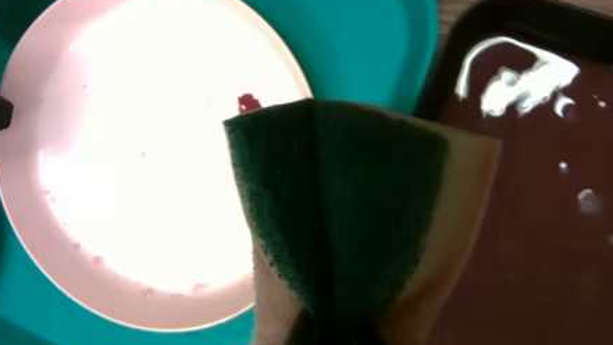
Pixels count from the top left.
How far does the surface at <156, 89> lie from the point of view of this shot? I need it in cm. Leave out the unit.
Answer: 25.9
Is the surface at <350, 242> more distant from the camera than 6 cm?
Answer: Yes.
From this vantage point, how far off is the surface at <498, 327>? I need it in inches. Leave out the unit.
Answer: 8.5
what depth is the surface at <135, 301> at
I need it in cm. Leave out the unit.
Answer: 28.0
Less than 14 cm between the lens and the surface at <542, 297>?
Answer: No.
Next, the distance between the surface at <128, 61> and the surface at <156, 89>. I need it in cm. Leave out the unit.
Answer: 2.4
